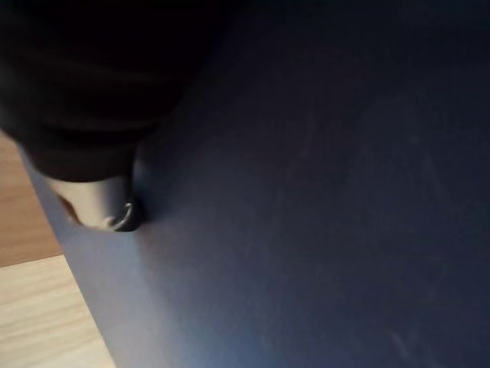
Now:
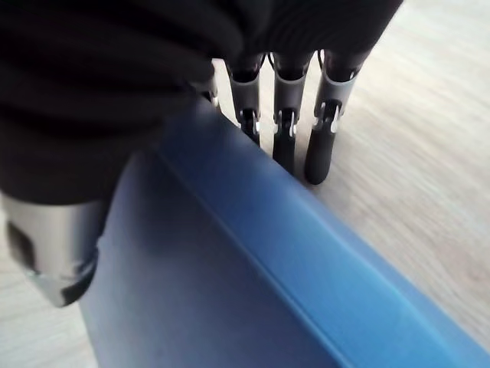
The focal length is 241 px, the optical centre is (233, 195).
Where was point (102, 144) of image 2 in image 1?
on the gripper
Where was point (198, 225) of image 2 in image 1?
moved
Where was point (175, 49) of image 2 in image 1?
on the gripper
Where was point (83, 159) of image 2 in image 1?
on the gripper
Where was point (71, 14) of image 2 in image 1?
on the gripper
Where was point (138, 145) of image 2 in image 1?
on the gripper
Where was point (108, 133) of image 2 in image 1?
on the gripper
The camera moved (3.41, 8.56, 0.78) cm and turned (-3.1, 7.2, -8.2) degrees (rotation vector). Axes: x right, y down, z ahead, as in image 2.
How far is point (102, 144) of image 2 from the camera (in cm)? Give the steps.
In image 1: it moves with the camera, so can't triangulate
Estimated depth ≈ 5.7 cm
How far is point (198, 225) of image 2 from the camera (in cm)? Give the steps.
In image 1: it moved, so can't triangulate
Estimated depth ≈ 7.9 cm
